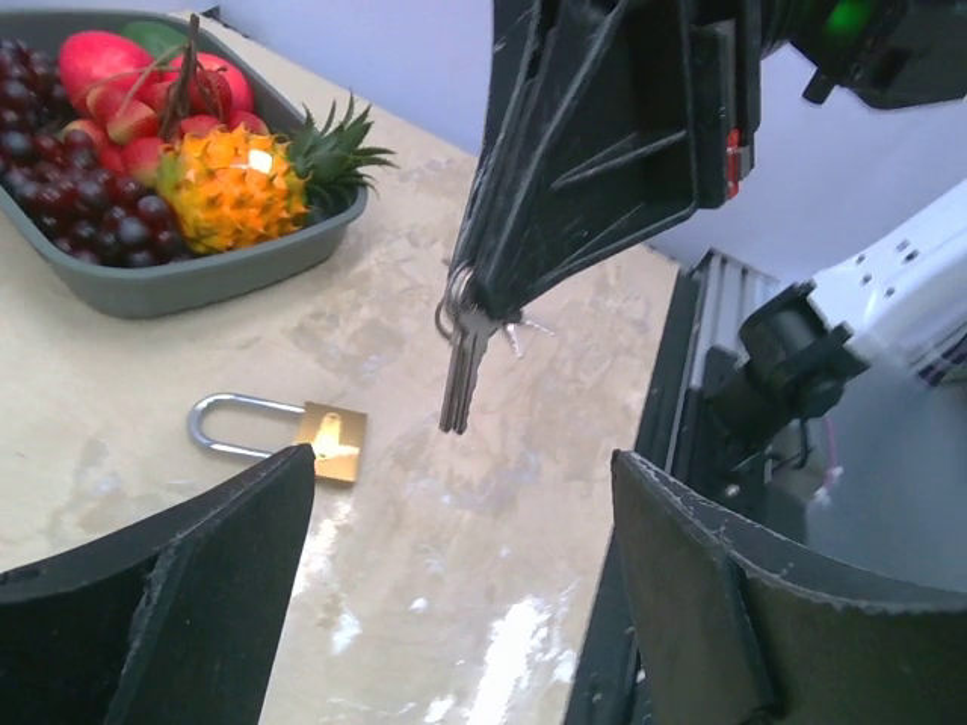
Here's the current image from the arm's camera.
Prompt: In an image editor, if I drag the gripper horizontally until it overlaps the brass padlock at pixel (330, 429), which direction, left or right, do I drag?
A: right
B: left
Response: B

Prompt: Were the brass padlock at pixel (330, 429) dragged directly away from the gripper, would it drift left or right in this view?
A: left
B: right
Response: A

Prompt: Which side, right or left, should the arm veer to deliberately nudge the tray at pixel (186, 286)?
A: left
B: right
Response: A

